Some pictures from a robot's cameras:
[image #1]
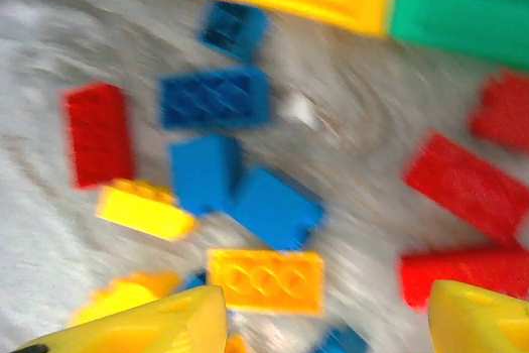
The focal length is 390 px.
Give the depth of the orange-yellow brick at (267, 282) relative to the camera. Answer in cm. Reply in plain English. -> It's 21.6 cm away.
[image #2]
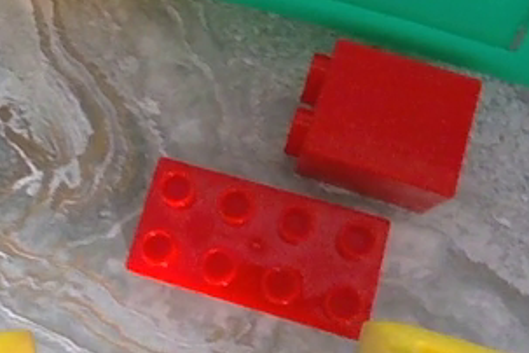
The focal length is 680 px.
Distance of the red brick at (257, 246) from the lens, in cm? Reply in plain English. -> Looks like 17.5 cm.
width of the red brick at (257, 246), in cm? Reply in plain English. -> I'd estimate 3.1 cm.
